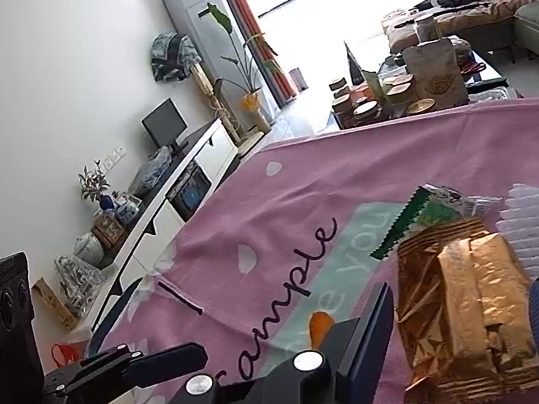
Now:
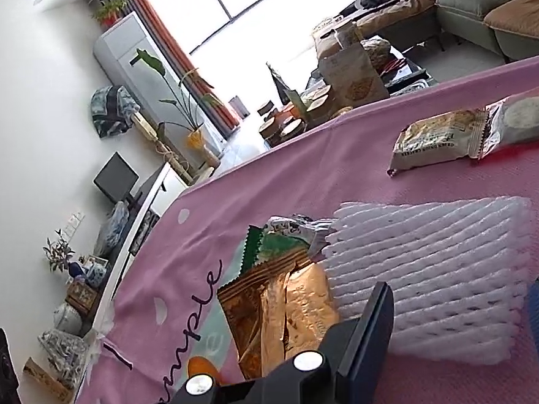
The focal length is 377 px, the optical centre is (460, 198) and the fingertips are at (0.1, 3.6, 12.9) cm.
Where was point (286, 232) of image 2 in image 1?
[444, 201]
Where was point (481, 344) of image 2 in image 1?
out of view
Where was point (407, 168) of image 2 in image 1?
out of view
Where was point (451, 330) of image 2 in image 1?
out of view
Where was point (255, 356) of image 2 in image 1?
[426, 316]
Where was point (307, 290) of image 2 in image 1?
[497, 257]
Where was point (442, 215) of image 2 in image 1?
out of view
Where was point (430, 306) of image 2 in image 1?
out of view
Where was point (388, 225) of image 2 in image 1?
out of view
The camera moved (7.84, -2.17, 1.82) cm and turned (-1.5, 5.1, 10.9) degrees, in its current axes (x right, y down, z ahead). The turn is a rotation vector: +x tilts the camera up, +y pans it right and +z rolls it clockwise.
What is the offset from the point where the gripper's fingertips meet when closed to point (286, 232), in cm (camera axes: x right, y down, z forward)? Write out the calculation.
In image 1: (444, 201)
Lens distortion: too large to triangulate
Depth by eye ≈ 21.4 cm
Right of the camera ≈ -10.7 cm
Down from the camera ≈ 2.1 cm
From the fingertips = (right, down, depth) - fingertips = (-10.7, 2.1, 21.4) - (0.1, 3.6, 12.9) = (-10.8, -1.5, 8.5) cm
Between the fingers? no
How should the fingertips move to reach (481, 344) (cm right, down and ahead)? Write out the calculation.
In image 1: out of view, so can't triangulate
Depth by eye ≈ 13.2 cm
Right of the camera ≈ 0.8 cm
Down from the camera ≈ 5.4 cm
From the fingertips = (right, down, depth) - fingertips = (0.8, 5.4, 13.2) - (0.1, 3.6, 12.9) = (0.7, 1.8, 0.3) cm
Between the fingers? maybe
